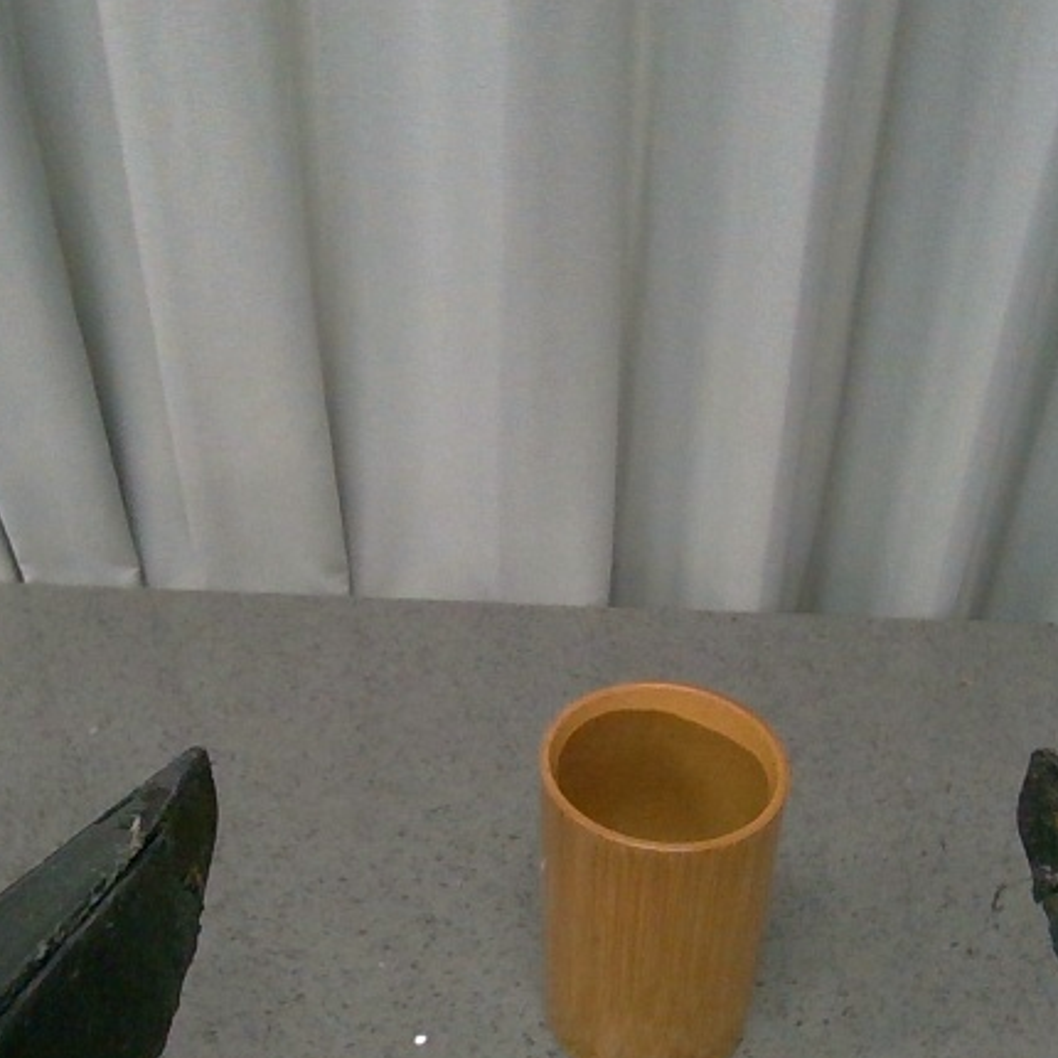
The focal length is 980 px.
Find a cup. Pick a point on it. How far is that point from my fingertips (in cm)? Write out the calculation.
Where the fingertips would meet: at (594, 775), depth ≈ 10.0 cm
Cup: at (668, 783), depth ≈ 37.7 cm
Forward = object depth - fingertip depth = 37.7 - 10.0 = 27.7 cm
Right of the fingertips ≈ 5.0 cm
Down from the fingertips ≈ 6.5 cm
Total distance = √(forward² + right² + down²) = √(27.7² + 5.0² + 6.5²) = 28.9 cm
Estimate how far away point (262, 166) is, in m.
0.508
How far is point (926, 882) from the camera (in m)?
0.444
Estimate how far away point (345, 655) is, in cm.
59.0
